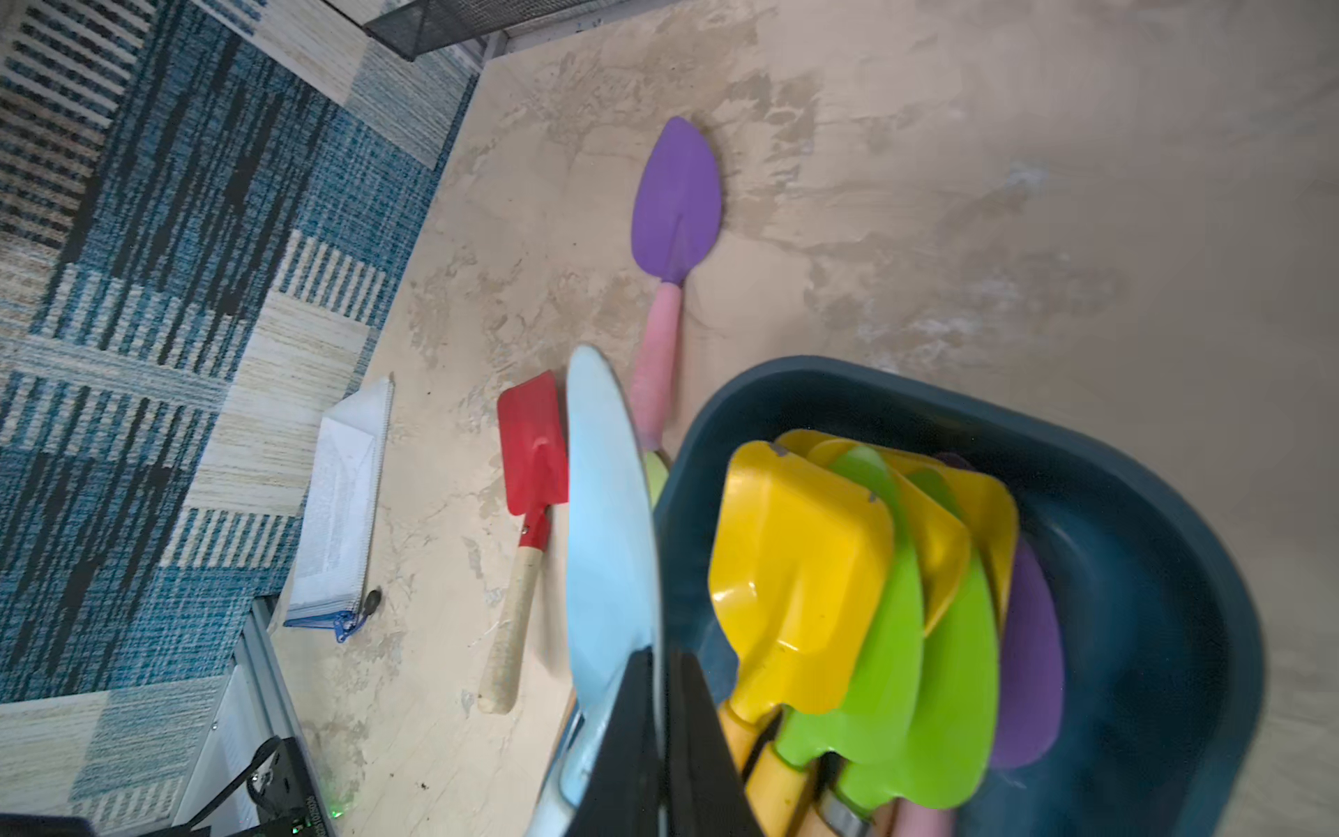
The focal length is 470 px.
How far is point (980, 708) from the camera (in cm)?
14.4
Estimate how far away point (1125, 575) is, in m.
0.155
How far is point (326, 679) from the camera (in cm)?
47.2
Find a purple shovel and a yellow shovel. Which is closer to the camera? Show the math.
Purple shovel: at (676, 213), depth ≈ 32.3 cm
Yellow shovel: at (802, 553), depth ≈ 17.1 cm
Compare the depths: 17.1 < 32.3
Closer to the camera: yellow shovel
